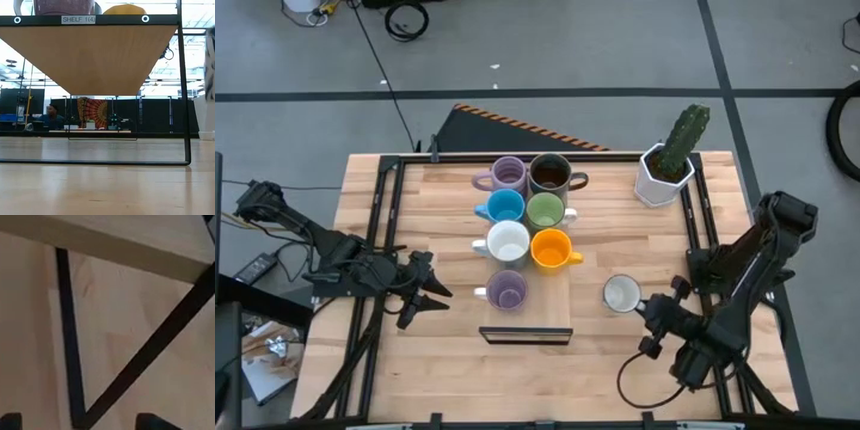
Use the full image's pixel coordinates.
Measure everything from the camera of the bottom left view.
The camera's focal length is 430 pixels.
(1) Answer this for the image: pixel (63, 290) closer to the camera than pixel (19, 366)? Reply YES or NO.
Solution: NO
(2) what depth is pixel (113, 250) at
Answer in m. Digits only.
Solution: 0.167
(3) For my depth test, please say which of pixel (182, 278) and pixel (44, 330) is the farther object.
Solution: pixel (44, 330)
